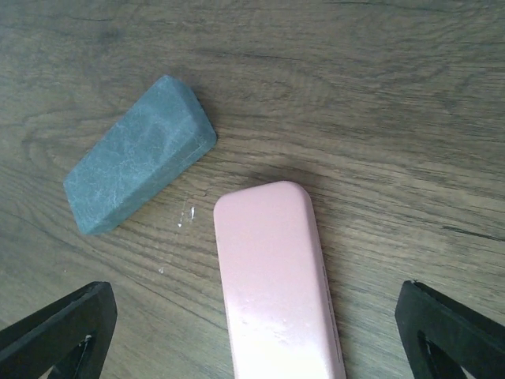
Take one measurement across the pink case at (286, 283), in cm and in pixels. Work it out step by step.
True size ~ 7.0 cm
Endpoints: (224, 293), (326, 277)
Size in the image = sqrt((326 - 224)**2 + (293 - 277)**2) = 103 px
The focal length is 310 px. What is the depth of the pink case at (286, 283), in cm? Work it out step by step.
Depth = focal length * true size / size in the image = 310 * 7.0 / 103 = 21.1 cm
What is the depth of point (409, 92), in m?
0.20
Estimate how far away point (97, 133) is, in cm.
33.7
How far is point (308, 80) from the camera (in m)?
0.23
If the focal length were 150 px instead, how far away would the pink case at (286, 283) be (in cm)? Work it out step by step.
Depth = focal length * true size / size in the image = 150 * 7.0 / 103 = 10.2 cm
